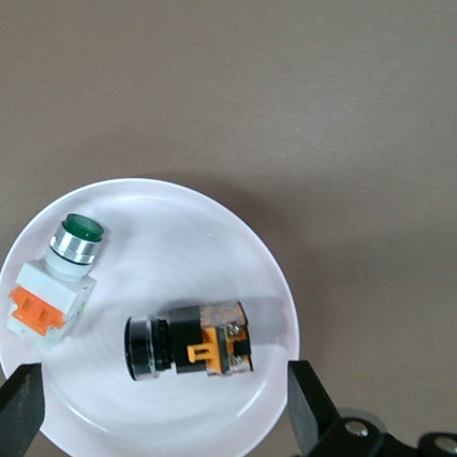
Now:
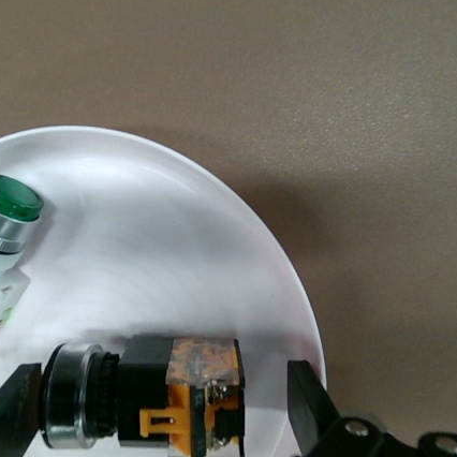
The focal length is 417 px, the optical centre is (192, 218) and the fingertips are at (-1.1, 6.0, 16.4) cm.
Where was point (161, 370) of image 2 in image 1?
[196, 323]
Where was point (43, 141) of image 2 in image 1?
[98, 190]
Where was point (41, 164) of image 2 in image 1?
[97, 203]
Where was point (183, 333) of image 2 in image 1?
[205, 302]
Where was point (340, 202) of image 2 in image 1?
[295, 205]
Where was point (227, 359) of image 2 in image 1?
[236, 312]
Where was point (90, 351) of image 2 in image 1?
[149, 319]
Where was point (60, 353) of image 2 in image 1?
[131, 322]
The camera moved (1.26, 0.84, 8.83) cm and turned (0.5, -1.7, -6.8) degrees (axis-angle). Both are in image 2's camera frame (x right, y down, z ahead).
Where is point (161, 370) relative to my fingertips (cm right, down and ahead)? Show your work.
Match in image 1: (196, 323)
Lens distortion: small
Without the rotation = (196, 323) rotated by (-0.5, 1.7, 6.8) degrees = (196, 327)
Shift in y = 327 - 370 = -43 px
Pixels from centre = 327 - 218 = 109 px
Depth = (focal length * move down - pixels from centre * move ahead) / shift = (417 * 0.84 - 109 * 8.83) / (-43) = (350.28 - 962.47) / (-43) = -612.19 / (-43) = 14.2 cm
Right of the camera = (x - centre x) * depth / focal length = (161 - 192) * 14.2 / 417 = -1.1 cm
Down from the camera = (y - centre y) * depth / focal length = (370 - 218) * 14.2 / 417 = 5.2 cm
From the fingertips = (right, down, depth) - fingertips = (-1.1, 5.2, 14.2) - (-1.1, 6.0, 16.4) = (0.0, -0.8, -2.2) cm
Between the fingers? maybe
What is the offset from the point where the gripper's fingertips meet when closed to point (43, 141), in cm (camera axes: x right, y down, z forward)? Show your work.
Match in image 1: (98, 190)
Lens distortion: small
Without the rotation = (98, 190) rotated by (-0.5, 1.7, 6.8) degrees = (115, 184)
Shift in x = 115 - 43 = 72 px
Pixels from centre = 115 - 192 = -77 px
Depth = (focal length * move right - pixels from centre * move ahead) / shift = (417 * 1.26 - (-77) * 8.83) / 72 = (525.42 - (-679.91)) / 72 = 1205.33 / 72 = 16.7 cm
Right of the camera = (x - centre x) * depth / focal length = (43 - 192) * 16.7 / 417 = -6.0 cm
Down from the camera = (y - centre y) * depth / focal length = (141 - 218) * 16.7 / 417 = -3.1 cm
From the fingertips = (right, down, depth) - fingertips = (-6.0, -3.1, 16.7) - (-1.1, 6.0, 16.4) = (-4.9, -9.1, 0.3) cm
Between the fingers? no
